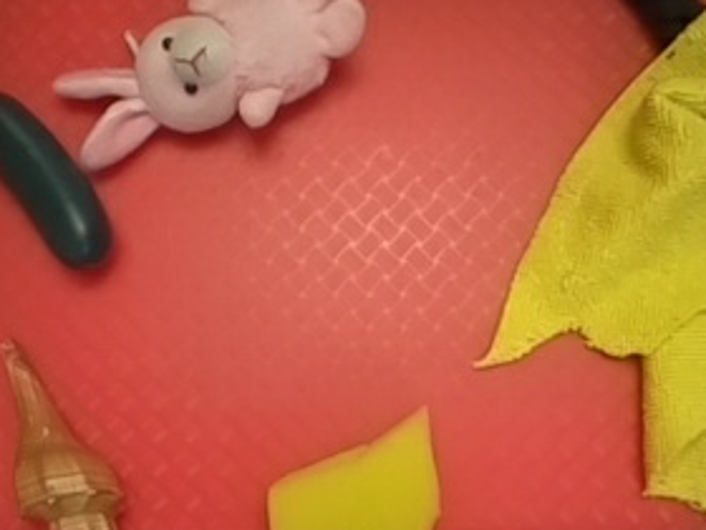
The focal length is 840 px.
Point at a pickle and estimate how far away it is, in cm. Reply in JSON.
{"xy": [34, 180], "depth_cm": 26.6}
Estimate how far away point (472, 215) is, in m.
0.288
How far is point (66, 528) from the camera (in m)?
0.261
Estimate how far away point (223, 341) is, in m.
0.283
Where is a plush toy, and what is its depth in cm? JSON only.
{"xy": [215, 59], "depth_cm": 25.3}
